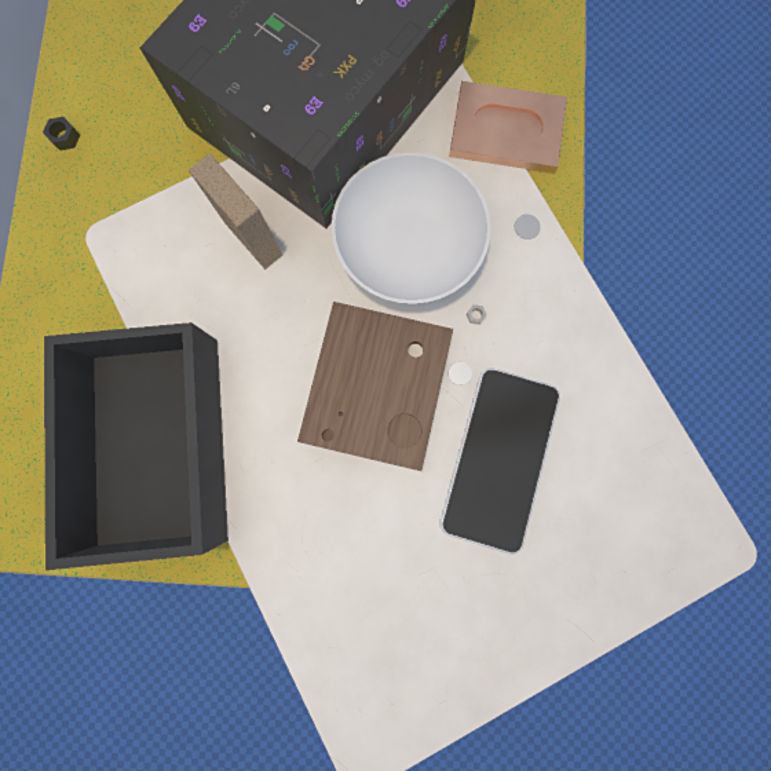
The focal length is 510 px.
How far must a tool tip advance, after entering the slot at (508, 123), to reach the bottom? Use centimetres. 0.4
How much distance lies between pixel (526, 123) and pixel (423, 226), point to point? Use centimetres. 14.7
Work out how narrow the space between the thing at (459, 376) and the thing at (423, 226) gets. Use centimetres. 6.3
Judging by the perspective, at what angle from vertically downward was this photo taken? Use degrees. 8
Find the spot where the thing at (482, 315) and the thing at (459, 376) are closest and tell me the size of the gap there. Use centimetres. 3.8
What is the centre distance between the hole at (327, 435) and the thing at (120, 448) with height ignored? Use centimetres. 15.7
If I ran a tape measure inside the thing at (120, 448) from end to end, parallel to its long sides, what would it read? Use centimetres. 16.8
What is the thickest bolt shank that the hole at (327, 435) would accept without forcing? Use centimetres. 1.1
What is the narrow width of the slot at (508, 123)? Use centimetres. 3.7
